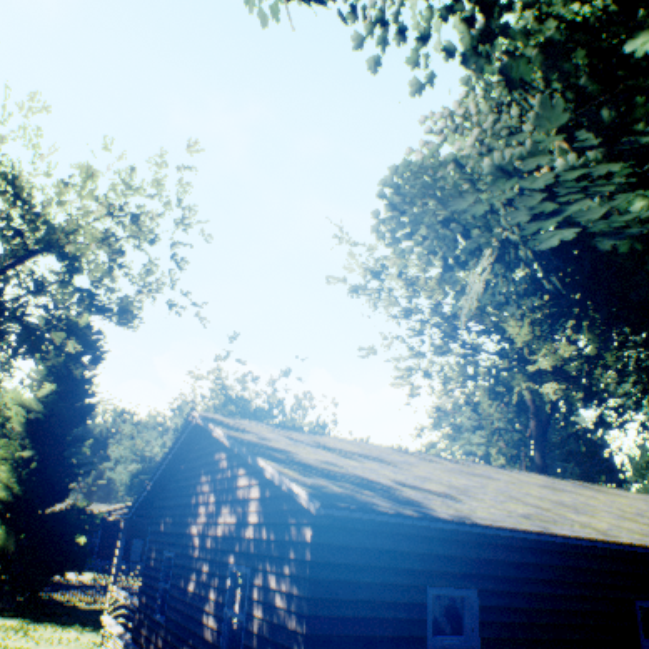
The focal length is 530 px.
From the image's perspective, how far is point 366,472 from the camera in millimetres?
9497

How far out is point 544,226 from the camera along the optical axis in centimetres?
822

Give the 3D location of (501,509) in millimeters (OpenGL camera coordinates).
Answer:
(2918, -3116, -9118)

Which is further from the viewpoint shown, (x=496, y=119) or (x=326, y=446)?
(x=496, y=119)

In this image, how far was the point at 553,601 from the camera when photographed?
9547mm

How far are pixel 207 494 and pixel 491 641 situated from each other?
6434 millimetres

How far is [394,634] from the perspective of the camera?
7842mm

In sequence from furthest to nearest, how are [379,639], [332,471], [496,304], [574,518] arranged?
1. [496,304]
2. [574,518]
3. [332,471]
4. [379,639]

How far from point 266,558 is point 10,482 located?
2523 centimetres

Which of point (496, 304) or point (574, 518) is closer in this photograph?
point (574, 518)

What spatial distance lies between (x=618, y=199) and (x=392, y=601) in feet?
22.0

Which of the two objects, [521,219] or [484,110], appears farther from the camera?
[484,110]

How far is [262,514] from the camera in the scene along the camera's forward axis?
923cm

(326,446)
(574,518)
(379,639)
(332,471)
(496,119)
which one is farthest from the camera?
(496,119)

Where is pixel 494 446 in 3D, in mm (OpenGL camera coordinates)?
(9545, -6993, -31026)

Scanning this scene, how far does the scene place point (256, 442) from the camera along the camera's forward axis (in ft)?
32.3

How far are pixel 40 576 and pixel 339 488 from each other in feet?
78.2

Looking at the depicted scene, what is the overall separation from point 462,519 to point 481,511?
114 centimetres

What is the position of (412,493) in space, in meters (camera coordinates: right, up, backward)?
(1.38, -2.72, -8.63)

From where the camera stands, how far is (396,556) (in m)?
8.26

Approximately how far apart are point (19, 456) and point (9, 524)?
3423mm

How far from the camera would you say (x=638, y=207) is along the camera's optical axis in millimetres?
7141

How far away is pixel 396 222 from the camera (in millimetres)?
11310
